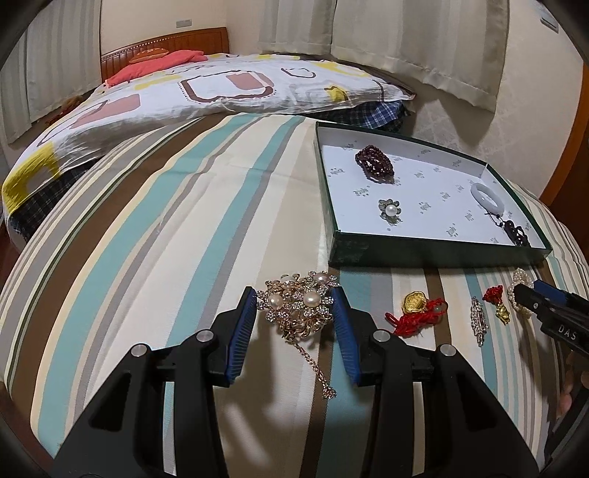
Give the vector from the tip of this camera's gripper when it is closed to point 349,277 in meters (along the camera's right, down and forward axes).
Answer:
(0.039, -0.007, 0.025)

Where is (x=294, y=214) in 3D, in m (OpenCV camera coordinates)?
(0.000, -0.020, 0.196)

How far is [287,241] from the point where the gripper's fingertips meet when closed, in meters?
0.055

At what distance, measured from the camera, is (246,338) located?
89 mm

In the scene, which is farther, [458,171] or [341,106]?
[341,106]

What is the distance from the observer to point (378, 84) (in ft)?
2.272

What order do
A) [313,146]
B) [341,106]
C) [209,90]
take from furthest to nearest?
[341,106] → [209,90] → [313,146]

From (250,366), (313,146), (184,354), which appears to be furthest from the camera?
(313,146)

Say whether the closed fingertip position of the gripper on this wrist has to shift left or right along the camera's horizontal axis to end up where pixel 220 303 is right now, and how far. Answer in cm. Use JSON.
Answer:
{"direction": "left", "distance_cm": 4.7}

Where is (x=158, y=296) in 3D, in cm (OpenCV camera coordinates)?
(-9.5, 4.1, 13.3)

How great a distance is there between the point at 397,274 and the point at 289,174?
15.0 centimetres

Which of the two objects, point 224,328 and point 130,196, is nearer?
point 224,328

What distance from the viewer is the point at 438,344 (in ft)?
0.398

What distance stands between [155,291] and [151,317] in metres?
0.020

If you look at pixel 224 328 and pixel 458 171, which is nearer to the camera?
pixel 224 328

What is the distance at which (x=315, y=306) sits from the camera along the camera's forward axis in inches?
4.99

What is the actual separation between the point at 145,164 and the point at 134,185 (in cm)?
5.3

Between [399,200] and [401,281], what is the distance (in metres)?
0.105

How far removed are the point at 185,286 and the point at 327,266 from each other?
10.1 centimetres

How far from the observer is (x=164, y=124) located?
1.232 ft

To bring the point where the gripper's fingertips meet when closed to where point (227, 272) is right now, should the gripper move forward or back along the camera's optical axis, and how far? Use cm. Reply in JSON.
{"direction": "forward", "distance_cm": 2.2}

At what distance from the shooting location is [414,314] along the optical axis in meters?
0.130

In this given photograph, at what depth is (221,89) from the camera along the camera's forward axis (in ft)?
1.568

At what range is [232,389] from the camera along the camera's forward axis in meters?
0.101

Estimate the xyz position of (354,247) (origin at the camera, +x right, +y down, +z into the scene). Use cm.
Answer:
(3.9, 0.7, 14.4)

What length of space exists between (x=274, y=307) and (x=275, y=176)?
0.490ft

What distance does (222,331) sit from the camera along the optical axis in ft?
0.257
